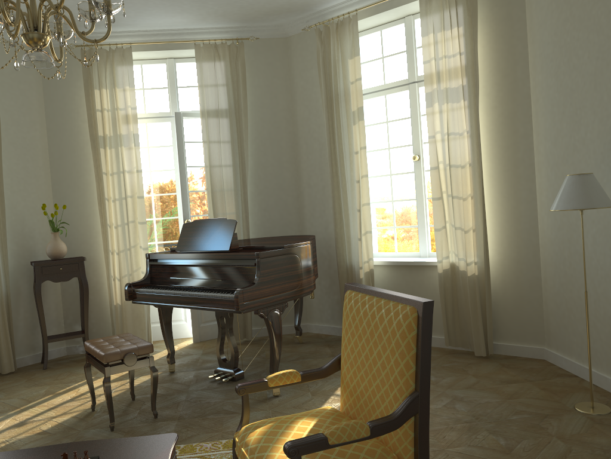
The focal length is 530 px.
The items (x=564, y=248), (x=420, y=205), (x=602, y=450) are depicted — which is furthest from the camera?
(x=420, y=205)

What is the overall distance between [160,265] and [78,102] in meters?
2.45

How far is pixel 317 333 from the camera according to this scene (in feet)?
20.4

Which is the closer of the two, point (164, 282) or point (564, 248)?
point (564, 248)

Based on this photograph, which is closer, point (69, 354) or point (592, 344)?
point (592, 344)

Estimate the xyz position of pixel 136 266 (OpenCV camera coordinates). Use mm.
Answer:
(-1920, 425, 6027)

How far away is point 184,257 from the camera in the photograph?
4605 millimetres

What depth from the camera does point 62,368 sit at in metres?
5.50

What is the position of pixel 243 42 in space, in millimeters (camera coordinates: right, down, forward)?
(-727, -2182, 6171)

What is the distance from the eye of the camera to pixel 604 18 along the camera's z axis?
11.7 feet

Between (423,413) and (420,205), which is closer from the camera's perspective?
(423,413)

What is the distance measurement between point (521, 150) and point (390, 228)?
1.70 metres

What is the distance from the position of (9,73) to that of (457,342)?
17.8 feet

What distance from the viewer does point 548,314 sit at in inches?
178

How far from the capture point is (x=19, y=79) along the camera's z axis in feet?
19.0

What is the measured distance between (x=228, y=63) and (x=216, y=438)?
412cm

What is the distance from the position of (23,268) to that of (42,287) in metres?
0.29

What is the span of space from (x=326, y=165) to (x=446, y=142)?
1.53 m

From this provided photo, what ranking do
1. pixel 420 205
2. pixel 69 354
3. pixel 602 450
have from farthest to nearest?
pixel 69 354, pixel 420 205, pixel 602 450

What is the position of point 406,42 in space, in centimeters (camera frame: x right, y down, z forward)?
(106, -197, 558)

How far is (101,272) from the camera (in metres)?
6.09

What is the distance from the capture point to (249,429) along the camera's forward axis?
2197 millimetres

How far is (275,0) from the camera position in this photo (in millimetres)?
5385
